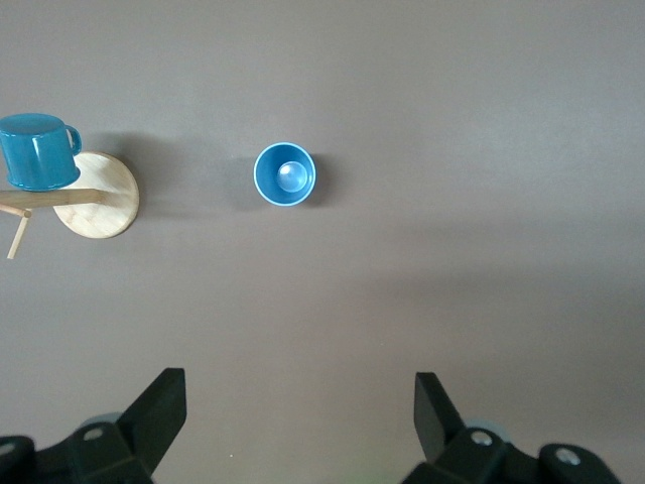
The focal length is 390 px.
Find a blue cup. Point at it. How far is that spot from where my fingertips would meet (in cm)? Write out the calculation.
Where the fingertips would meet: pixel (301, 394), depth ~ 16.4 cm
Blue cup: pixel (41, 146), depth ~ 43.2 cm
Ahead = object depth - fingertip depth = 43.2 - 16.4 = 26.8 cm
Right of the fingertips ~ -30.7 cm
Down from the fingertips ~ -17.3 cm
Straight-line distance = sqrt(ahead**2 + right**2 + down**2) = sqrt(26.8**2 + (-30.7)**2 + (-17.3)**2) = 44.3 cm
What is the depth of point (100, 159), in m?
0.57
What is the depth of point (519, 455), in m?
0.11
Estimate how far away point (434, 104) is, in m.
0.58
